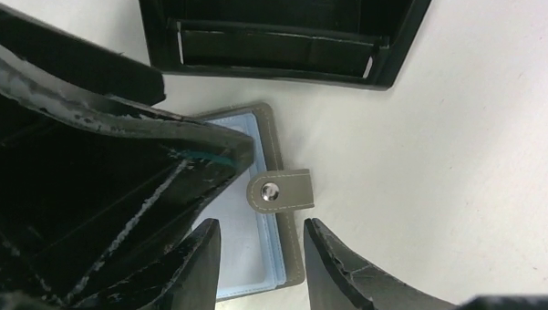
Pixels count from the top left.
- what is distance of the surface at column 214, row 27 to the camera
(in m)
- around 0.175 m
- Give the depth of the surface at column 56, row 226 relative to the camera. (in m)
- around 0.085 m
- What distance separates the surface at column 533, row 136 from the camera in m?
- around 0.238 m
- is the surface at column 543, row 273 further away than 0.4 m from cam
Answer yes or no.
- no
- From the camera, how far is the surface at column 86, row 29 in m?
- around 0.216 m
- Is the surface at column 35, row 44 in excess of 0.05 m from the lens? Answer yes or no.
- yes
